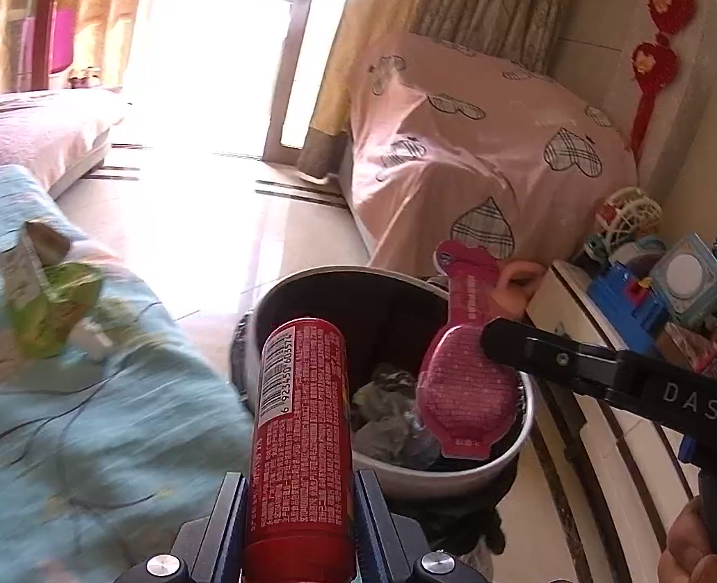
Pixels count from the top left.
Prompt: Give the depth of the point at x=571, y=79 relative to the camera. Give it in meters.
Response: 1.626

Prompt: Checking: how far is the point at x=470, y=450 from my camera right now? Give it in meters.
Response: 0.176

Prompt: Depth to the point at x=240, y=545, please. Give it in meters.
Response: 0.084

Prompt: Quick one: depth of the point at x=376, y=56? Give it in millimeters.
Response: 1596

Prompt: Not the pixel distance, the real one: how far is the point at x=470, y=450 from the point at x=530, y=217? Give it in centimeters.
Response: 113.3

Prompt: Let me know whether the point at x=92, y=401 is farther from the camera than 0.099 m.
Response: Yes.

